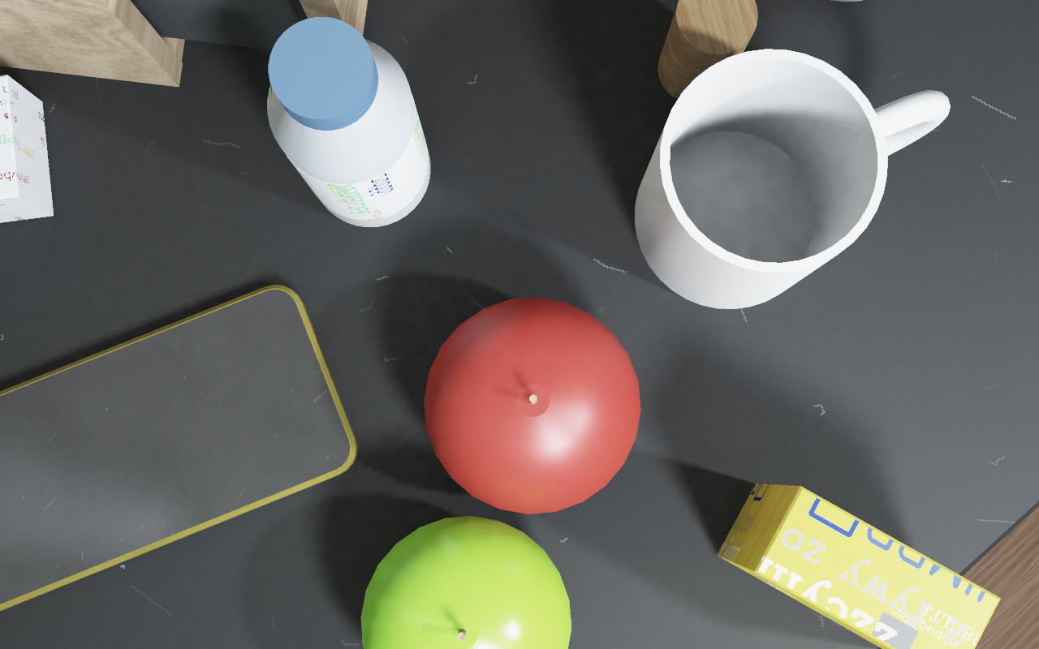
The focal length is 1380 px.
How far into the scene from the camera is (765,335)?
517mm

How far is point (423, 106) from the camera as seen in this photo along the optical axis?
0.526m

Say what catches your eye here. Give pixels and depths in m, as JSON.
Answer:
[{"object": "mug", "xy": [768, 174], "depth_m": 0.519}, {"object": "bottle", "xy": [347, 122], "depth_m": 0.401}]

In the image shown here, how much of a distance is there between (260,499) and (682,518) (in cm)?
15.5

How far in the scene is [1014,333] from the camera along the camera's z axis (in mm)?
517

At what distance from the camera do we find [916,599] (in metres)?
0.423

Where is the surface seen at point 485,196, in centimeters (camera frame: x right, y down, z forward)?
(-1.3, -4.8, 52.2)

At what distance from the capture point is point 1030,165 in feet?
1.717

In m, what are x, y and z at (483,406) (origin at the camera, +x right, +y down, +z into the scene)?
(-0.012, 0.027, 0.448)

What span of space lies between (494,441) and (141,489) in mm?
143

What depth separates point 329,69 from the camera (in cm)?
39.3

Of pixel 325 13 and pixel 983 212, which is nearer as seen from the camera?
pixel 325 13

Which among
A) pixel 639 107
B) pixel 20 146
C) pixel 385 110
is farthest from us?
pixel 639 107

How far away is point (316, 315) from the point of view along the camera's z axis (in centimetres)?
51.8

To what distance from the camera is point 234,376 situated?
1.664ft

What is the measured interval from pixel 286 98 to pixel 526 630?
184 millimetres

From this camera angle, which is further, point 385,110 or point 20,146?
point 20,146

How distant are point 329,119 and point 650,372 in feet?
0.581
